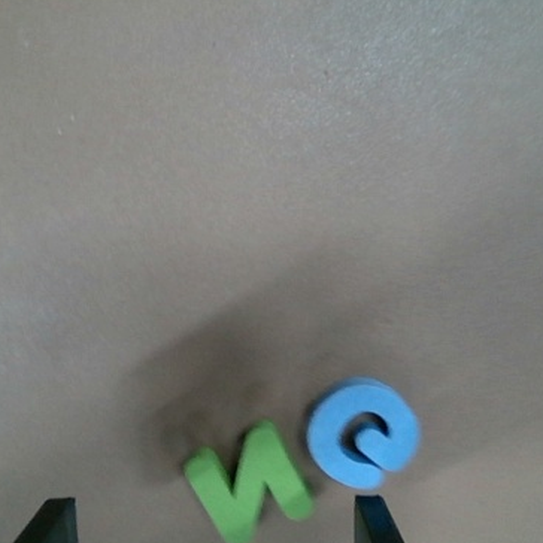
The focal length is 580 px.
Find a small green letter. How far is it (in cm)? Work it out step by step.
Pixel: (234, 507)
Opposite edges: (205, 507), (293, 463)
Span in pixels = sqrt((293 - 205)**2 + (507 - 463)**2) = 98 px
True span ~ 3.0 cm
Depth = focal length * true span / span in pixels = 580 * 3.0 / 98 = 17.8 cm
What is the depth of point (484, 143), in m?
0.16
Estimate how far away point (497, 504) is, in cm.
17.9
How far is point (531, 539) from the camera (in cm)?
18.1
